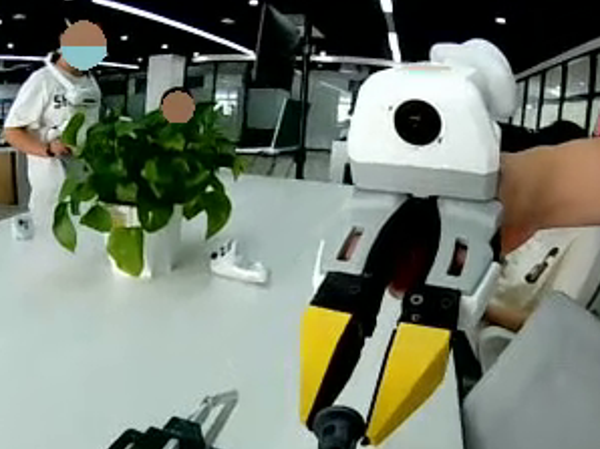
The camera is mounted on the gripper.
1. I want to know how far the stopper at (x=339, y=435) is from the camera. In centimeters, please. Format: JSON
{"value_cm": 13.1}
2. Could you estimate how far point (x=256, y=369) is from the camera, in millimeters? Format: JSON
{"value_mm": 444}
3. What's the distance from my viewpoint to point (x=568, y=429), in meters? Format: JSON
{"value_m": 0.255}
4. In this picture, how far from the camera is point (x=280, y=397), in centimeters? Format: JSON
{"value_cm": 39.8}
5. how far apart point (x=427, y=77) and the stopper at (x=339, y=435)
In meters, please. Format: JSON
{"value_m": 0.158}
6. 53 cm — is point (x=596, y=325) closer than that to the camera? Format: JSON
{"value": true}
